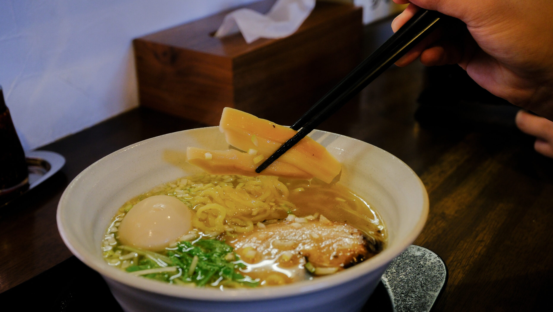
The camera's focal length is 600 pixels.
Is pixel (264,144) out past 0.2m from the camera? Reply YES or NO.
YES
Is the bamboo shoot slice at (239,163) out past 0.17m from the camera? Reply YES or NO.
YES
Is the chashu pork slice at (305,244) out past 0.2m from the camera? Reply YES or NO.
YES
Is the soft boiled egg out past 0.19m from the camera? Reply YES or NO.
YES
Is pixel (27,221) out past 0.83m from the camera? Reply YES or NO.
NO
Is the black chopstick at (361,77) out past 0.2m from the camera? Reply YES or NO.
YES
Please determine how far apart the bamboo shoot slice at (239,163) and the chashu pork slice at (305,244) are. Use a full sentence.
A string stretched from the bamboo shoot slice at (239,163) to the chashu pork slice at (305,244) would measure 0.070m.
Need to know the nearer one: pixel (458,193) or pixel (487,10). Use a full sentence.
Depth-wise, of pixel (458,193) and pixel (487,10), the nearer is pixel (487,10).
